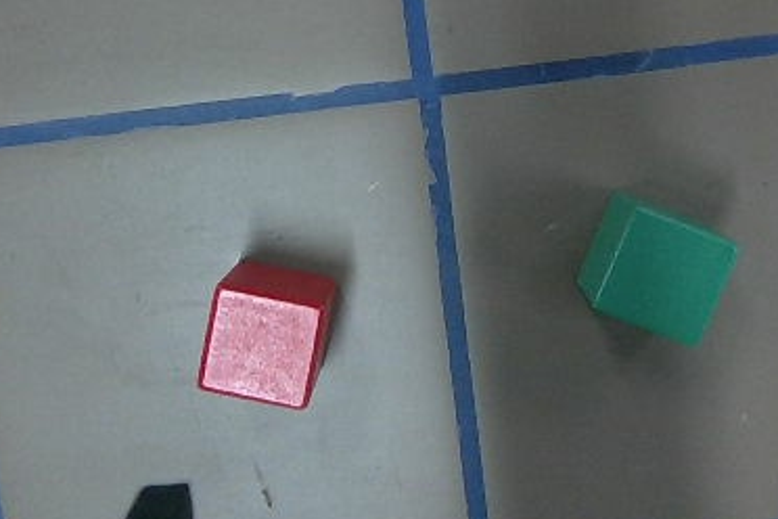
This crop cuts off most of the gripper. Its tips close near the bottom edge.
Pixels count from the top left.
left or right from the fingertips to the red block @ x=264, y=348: Left
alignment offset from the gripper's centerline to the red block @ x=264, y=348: 7 centimetres left, 5 centimetres down
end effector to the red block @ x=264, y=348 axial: 24 centimetres
